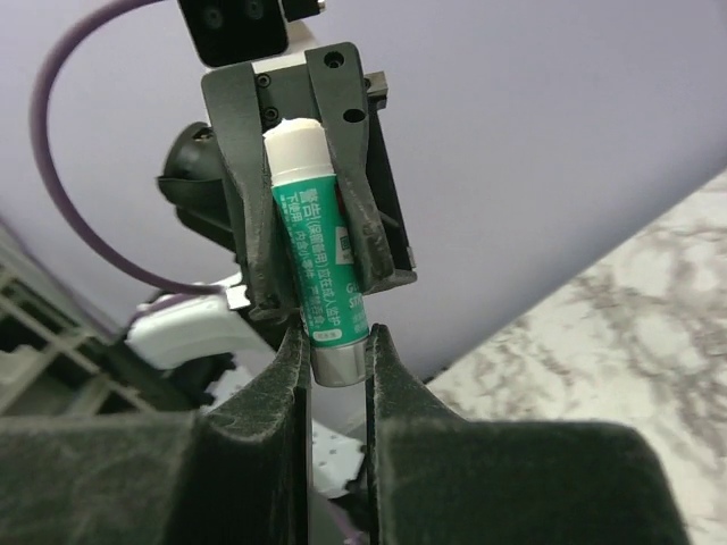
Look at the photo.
**The point at (16, 355) — depth? Answer in a sentence.**
Along the camera's viewing axis, the point at (16, 355) is 230.9 cm out.

**The point at (365, 67) — depth? Answer in a sentence.**
Along the camera's viewing axis, the point at (365, 67) is 63.8 cm out.

**The point at (418, 189) — depth? Answer in a sentence.**
Along the camera's viewing axis, the point at (418, 189) is 71.4 cm out.

**The point at (39, 251) — depth? Answer in a sentence.**
Along the camera's viewing axis, the point at (39, 251) is 69.2 cm out.

**The point at (125, 173) — depth? Answer in a sentence.**
Along the camera's viewing axis, the point at (125, 173) is 64.9 cm out.

**The point at (197, 101) — depth? Answer in a sentence.**
Along the camera's viewing axis, the point at (197, 101) is 61.6 cm out.

